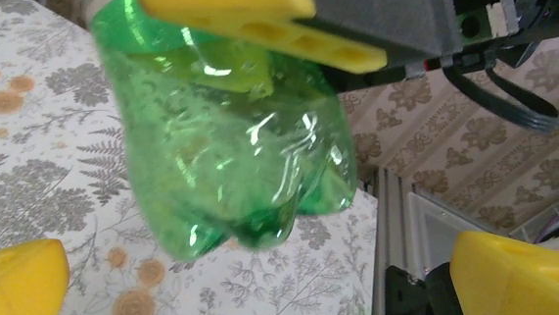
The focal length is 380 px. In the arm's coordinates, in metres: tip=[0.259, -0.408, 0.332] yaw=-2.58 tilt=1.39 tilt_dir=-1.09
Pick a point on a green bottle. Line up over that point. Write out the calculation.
Green bottle: pixel (227, 163)
Going straight down, the gripper lands at: (256, 254)
Error right in the image ≈ -0.013 m
Error up in the image ≈ 0.014 m
Image right, in the arm's axes = (cos(yaw), sin(yaw)) = (cos(-2.58), sin(-2.58)) = (-0.846, -0.533)
Image up, in the arm's axes = (-sin(yaw), cos(yaw)) = (0.533, -0.846)
Move = error right · image right + error up · image up = -0.013 · (-0.846, -0.533) + 0.014 · (0.533, -0.846) = (0.018, -0.005) m
Target = tip + move = (0.259, -0.408) + (0.018, -0.005) = (0.277, -0.413) m
Distance to move = √(0.018² + (-0.005)²) = 0.019 m
Lined up to begin with (within 0.02 m)? 0.019 < 0.02, so yes
